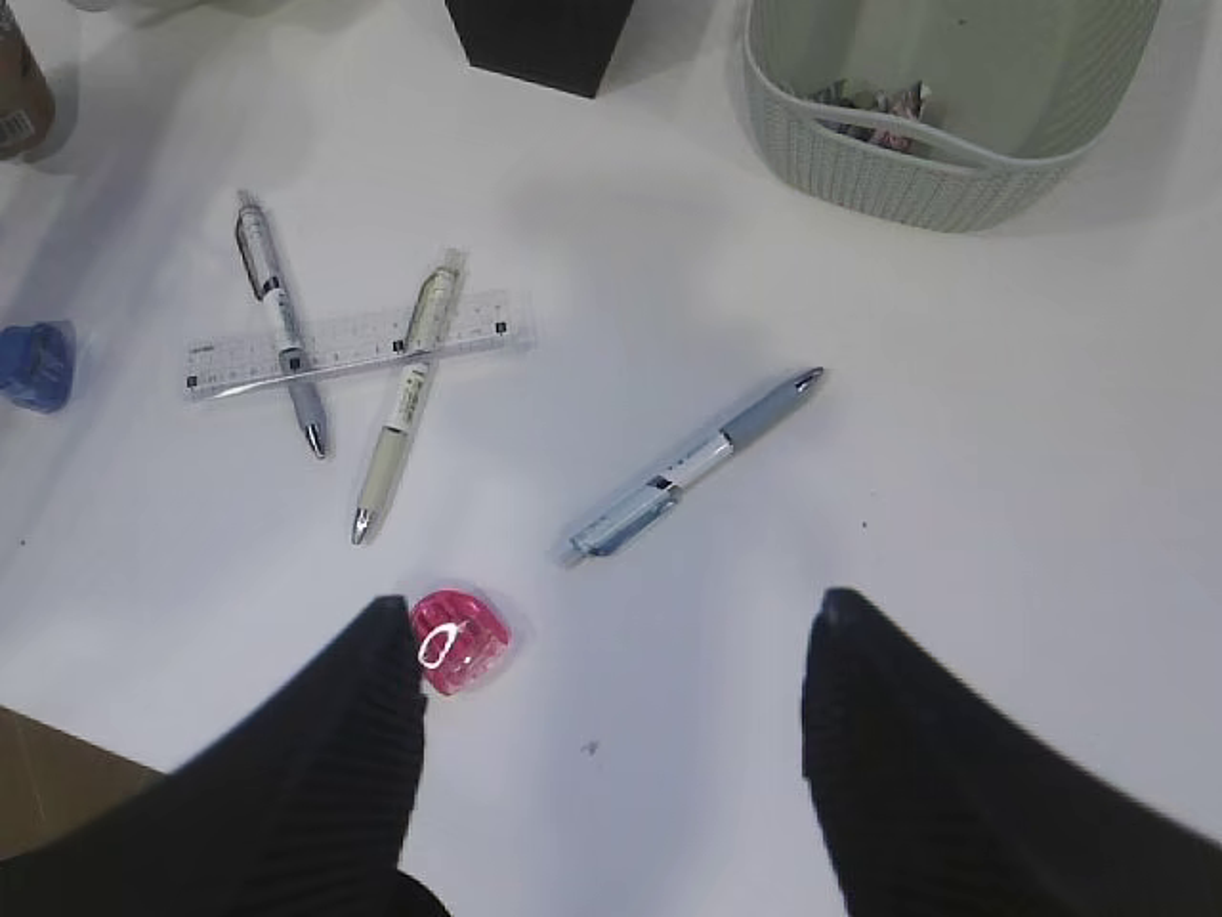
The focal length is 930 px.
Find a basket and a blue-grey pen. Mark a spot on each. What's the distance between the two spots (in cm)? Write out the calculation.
Basket: pixel (1028, 77), depth ≈ 45.7 cm
Blue-grey pen: pixel (652, 501), depth ≈ 41.5 cm
Gap in the image plane ≈ 27.3 cm
Depth gap = 45.7 - 41.5 = 4.2 cm
Distance = sqrt(gap in the image plane^2 + depth gap^2) = sqrt(27.3^2 + 4.2^2) = 27.6 cm
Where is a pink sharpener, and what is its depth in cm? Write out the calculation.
Position in the image: (461, 631)
Opposite edges: (418, 603), (487, 672)
Size in pixels = sqrt((487 - 418)^2 + (672 - 603)^2) = 98 px
Physical size ≈ 4.2 cm
Depth = focal length * physical size / size in pixels = 930 * 4.2 / 98 = 39.9 cm
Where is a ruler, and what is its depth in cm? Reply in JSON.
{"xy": [239, 363], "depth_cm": 45.5}
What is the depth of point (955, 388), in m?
0.424
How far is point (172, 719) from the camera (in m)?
0.422
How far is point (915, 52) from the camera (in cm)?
46.8
